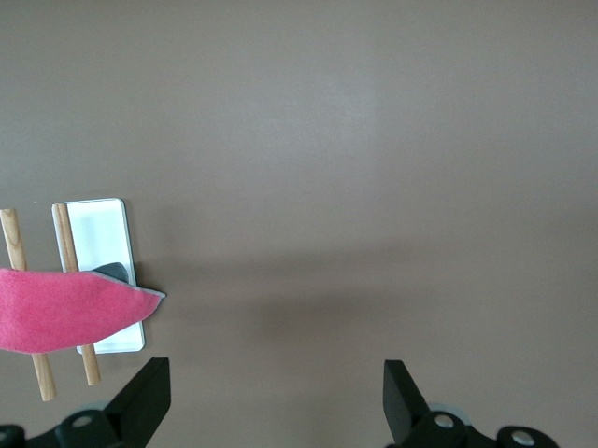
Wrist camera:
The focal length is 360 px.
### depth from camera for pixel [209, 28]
About 49.7cm.

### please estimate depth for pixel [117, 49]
The depth is 50.4cm.

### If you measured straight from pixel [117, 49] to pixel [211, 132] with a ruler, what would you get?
roughly 17.4cm

